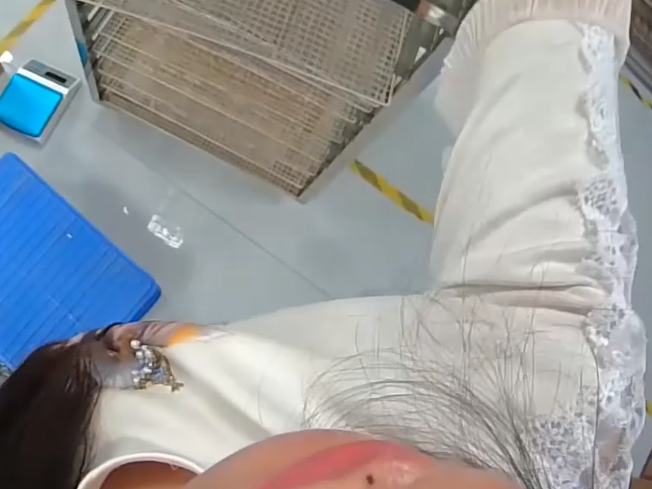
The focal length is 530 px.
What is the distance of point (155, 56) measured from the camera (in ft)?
3.55

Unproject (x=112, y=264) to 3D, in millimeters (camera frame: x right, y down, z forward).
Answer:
(-464, 49, 1091)

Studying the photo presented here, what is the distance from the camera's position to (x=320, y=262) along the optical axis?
1395 millimetres

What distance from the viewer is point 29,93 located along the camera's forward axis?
1217 mm

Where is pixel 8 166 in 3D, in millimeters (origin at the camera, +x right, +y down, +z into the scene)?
(-714, -170, 1030)

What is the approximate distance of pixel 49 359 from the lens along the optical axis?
273 mm

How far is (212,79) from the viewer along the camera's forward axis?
1.08 meters

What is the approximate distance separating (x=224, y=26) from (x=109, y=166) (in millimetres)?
727

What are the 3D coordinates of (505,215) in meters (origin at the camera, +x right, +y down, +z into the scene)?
(0.079, -0.011, 0.221)

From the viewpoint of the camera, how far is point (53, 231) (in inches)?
41.21

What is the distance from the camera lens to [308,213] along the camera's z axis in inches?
54.05

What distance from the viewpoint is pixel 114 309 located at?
1082 mm

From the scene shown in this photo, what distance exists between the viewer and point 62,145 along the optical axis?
4.154ft
